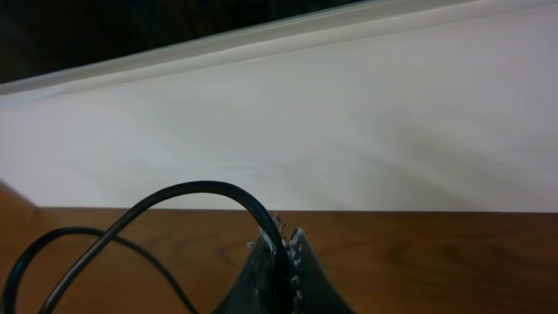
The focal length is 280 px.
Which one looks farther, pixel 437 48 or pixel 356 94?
pixel 356 94

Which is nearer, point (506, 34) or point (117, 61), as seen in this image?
point (506, 34)

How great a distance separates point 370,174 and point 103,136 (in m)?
0.526

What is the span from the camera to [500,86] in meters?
0.345

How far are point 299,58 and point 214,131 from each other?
0.206 meters

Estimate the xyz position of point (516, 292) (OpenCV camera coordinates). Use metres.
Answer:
(0.351, 0.200, 0.410)

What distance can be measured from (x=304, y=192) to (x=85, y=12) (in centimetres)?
51.0

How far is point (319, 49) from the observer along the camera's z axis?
0.359m

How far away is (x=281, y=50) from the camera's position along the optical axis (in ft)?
1.216

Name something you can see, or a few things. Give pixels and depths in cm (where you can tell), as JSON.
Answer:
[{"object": "black cable", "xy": [193, 187]}, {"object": "white wall strip", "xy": [349, 131], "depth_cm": 43.9}]

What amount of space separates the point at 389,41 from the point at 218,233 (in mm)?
507

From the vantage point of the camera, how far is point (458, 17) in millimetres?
304

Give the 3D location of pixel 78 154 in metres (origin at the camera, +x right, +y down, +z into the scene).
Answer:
(-0.448, -0.002, 0.634)

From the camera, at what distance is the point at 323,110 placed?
42.1 centimetres

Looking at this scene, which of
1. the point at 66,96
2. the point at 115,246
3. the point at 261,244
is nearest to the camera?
the point at 261,244

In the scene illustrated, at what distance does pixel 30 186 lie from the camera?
0.797 meters

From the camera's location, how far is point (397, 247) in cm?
50.3

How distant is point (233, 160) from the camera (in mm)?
542
